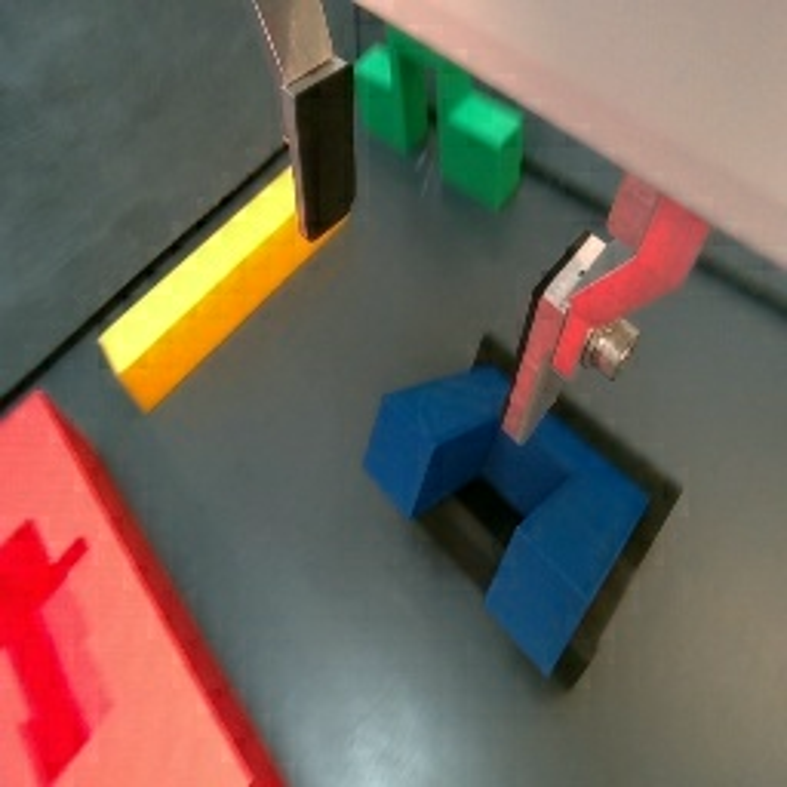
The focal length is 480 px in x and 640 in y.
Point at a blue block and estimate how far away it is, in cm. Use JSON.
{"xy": [428, 441], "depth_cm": 19.7}
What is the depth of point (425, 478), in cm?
20.2
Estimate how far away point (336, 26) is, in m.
0.474
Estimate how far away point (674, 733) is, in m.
0.219
